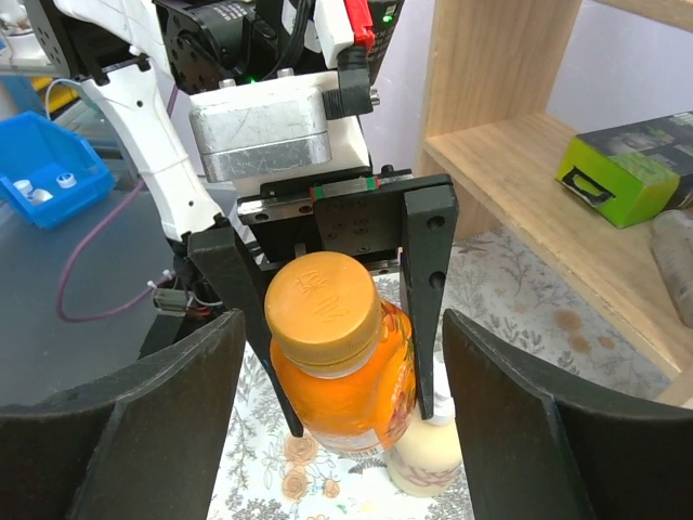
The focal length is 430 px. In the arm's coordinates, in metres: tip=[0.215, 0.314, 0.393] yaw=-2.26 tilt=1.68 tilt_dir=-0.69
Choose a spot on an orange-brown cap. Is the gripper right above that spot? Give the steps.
Orange-brown cap: at (322, 306)
Going straight down, the gripper lands at: (342, 319)
Error right in the image: about -0.007 m
Error up in the image: about -0.003 m
Image right, in the arm's axes = (cos(yaw), sin(yaw)) = (cos(-2.26), sin(-2.26)) = (-0.636, -0.772)
Image up, in the arm's axes = (-sin(yaw), cos(yaw)) = (0.772, -0.636)
Move = error right * image right + error up * image up = -0.007 * (-0.636, -0.772) + (-0.003) * (0.772, -0.636) = (0.002, 0.007) m
Target = tip + move = (0.215, 0.314) + (0.002, 0.007) = (0.217, 0.321) m
Length of the move = sqrt(0.002^2 + 0.007^2) = 0.007 m
Lined up (within 0.02 m)? 0.007 < 0.02, so yes
